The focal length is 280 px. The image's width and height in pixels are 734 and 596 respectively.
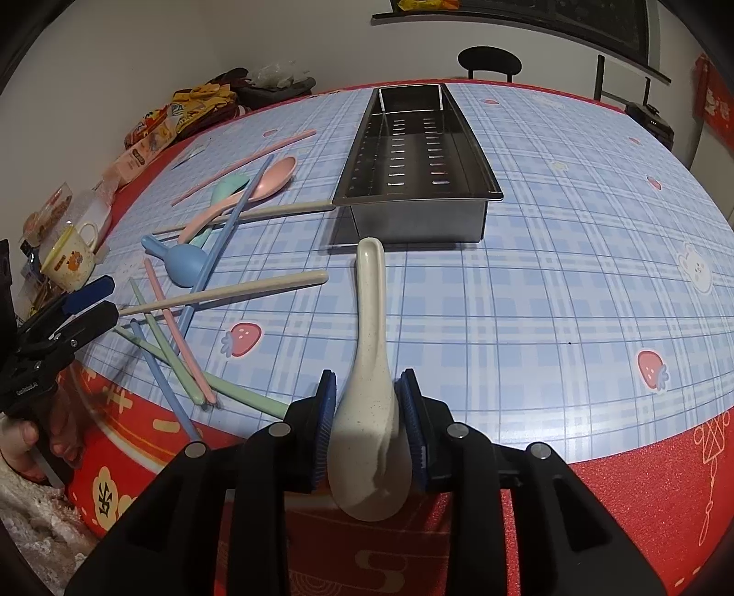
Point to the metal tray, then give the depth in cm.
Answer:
[416,215], 15.9 cm

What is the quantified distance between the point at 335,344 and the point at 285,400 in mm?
40

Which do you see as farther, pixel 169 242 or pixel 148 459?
pixel 169 242

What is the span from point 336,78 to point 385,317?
132.4cm

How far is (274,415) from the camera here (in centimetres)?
13.0

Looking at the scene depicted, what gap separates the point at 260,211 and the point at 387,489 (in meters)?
0.23

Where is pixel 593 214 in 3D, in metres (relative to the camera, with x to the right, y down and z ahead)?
(0.187, -0.074, 0.166)

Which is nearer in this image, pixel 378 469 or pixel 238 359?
pixel 378 469

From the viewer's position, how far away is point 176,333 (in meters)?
0.16

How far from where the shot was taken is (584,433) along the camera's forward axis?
9.5 centimetres

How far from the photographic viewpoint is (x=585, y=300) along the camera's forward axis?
131 millimetres

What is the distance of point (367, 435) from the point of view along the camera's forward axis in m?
0.10

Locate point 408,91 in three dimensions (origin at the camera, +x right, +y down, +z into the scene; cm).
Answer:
(5.8, -28.6, 29.6)

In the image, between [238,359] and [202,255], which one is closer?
[238,359]

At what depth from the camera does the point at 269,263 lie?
0.20 metres

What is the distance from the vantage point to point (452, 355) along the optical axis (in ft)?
0.44

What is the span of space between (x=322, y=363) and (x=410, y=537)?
0.10 meters

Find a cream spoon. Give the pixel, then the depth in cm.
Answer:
(369, 366), 12.1 cm

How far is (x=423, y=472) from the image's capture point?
65 mm
